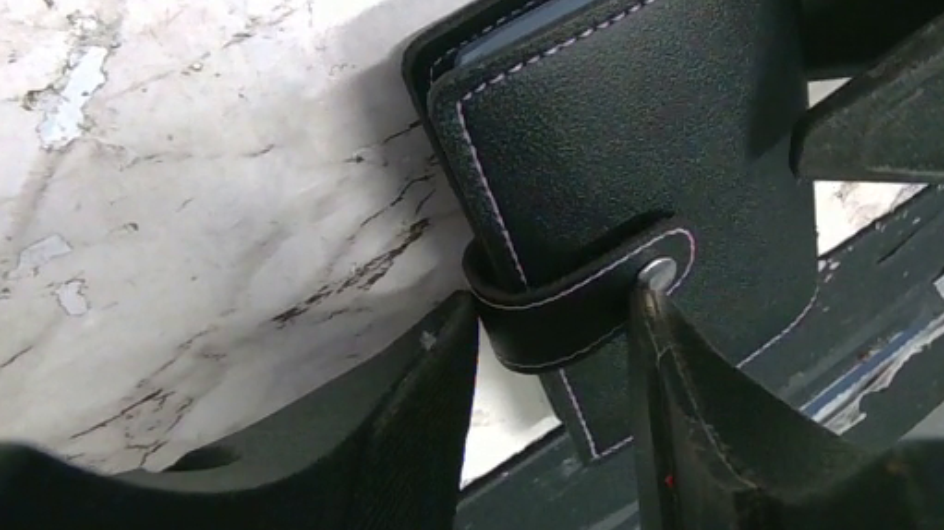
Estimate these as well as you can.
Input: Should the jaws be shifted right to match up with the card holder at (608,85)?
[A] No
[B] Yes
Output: B
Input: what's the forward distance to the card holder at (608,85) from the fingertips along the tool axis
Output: 16 mm.
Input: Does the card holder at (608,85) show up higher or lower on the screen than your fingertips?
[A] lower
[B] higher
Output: B
